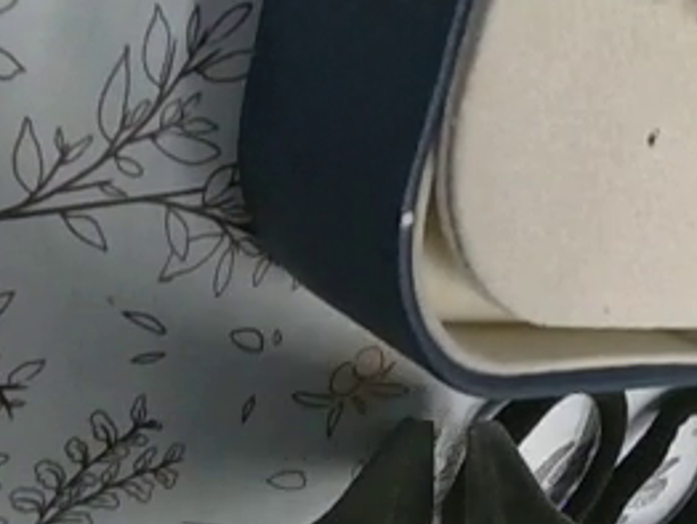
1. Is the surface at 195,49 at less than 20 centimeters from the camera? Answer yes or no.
yes
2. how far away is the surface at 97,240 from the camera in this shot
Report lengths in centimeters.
10.9 centimeters
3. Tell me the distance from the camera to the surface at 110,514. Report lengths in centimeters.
12.3 centimeters
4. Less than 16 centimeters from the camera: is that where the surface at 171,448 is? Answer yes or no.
yes
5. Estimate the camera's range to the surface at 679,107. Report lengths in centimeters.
10.3 centimeters
